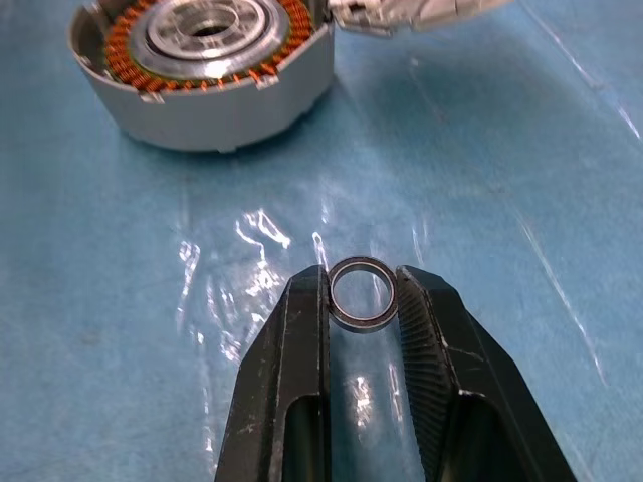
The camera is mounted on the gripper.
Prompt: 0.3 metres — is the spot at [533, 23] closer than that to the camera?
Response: Yes

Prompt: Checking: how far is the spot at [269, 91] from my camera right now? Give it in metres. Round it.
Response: 0.13 metres or so.

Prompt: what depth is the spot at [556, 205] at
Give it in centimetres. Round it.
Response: Roughly 14 centimetres from the viewpoint.

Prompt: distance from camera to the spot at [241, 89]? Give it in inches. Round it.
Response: Around 5 inches.

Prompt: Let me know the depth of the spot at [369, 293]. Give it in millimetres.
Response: It's about 120 millimetres away.

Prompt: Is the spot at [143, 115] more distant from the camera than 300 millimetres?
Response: No

